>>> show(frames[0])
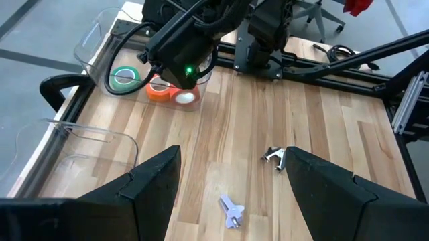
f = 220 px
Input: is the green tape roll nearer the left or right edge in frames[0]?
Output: left
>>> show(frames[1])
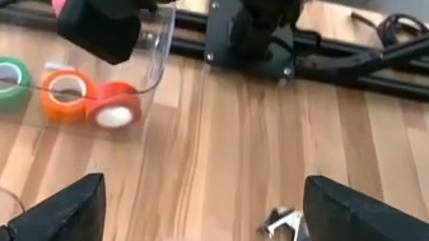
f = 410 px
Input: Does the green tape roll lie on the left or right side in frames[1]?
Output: left
